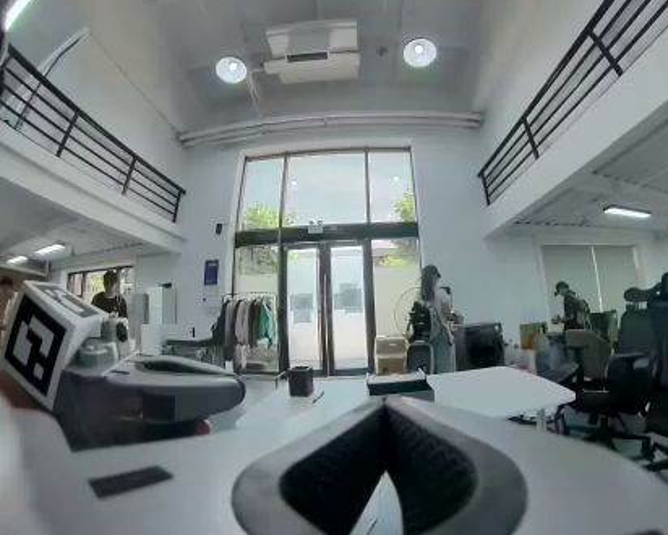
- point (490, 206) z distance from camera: 3.78 metres
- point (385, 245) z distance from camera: 4.60 metres
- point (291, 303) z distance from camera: 4.67 metres
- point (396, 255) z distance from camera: 4.53 metres
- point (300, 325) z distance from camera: 4.57 metres
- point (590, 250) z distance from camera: 3.67 metres
